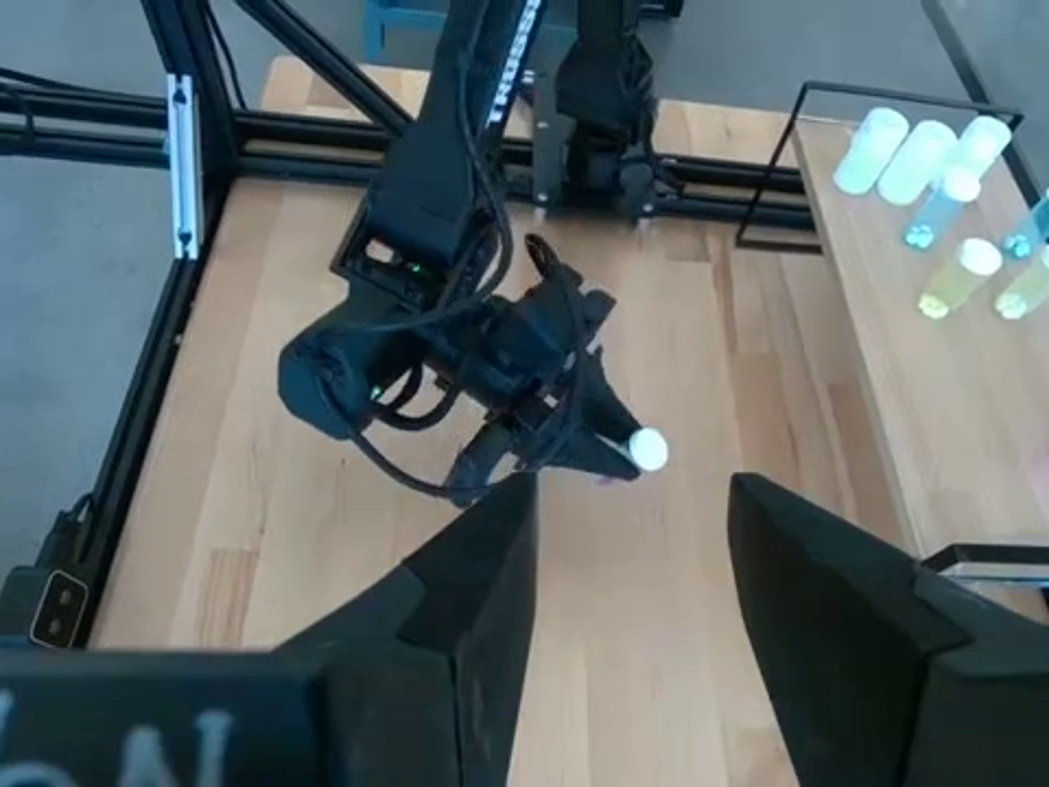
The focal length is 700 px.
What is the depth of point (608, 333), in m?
0.649
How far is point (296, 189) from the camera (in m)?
0.685
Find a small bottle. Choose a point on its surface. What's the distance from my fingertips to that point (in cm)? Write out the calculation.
Where the fingertips would meet: at (623, 506), depth ≈ 10.9 cm
Small bottle: at (960, 276), depth ≈ 47.8 cm
Forward = object depth - fingertip depth = 47.8 - 10.9 = 36.9 cm
Right of the fingertips ≈ 26.8 cm
Down from the fingertips ≈ -9.4 cm
Total distance = √(forward² + right² + down²) = √(36.9² + 26.8² + (-9.4)²) = 46.6 cm
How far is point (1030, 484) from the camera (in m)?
0.447
